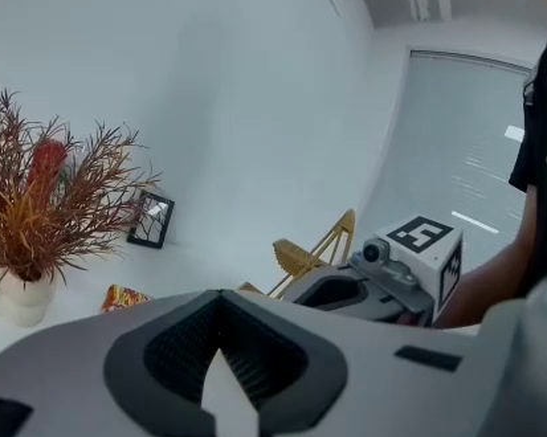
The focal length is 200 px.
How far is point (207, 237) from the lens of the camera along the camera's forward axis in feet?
2.20

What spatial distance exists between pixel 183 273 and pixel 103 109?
47.3 cm

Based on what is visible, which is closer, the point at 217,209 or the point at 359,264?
the point at 359,264

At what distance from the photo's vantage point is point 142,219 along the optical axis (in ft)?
1.56

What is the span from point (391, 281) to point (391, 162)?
103.0 cm

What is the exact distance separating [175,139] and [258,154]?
0.978ft

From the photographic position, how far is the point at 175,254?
1.848 feet

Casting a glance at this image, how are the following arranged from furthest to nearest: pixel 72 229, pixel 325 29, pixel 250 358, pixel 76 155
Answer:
pixel 325 29 > pixel 76 155 > pixel 72 229 > pixel 250 358

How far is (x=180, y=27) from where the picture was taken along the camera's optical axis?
0.35 meters

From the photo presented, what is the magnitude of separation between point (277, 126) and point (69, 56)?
668 mm

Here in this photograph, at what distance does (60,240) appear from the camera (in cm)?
13.7

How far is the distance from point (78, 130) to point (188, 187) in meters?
0.35

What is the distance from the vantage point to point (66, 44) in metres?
0.18

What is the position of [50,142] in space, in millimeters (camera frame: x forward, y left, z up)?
(224, 441, 148)

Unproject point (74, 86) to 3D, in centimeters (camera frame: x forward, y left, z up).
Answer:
(23.7, 42.0, 28.9)

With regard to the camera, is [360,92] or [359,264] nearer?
[359,264]

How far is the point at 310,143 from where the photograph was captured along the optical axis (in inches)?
32.28

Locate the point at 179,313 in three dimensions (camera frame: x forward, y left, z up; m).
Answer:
(0.076, 0.038, -0.042)

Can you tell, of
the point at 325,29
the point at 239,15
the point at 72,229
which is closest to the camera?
the point at 72,229

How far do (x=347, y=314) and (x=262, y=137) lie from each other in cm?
63.4

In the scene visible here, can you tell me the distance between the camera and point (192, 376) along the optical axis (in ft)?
0.25

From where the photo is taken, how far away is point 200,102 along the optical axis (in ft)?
1.61

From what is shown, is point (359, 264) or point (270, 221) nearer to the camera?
point (359, 264)
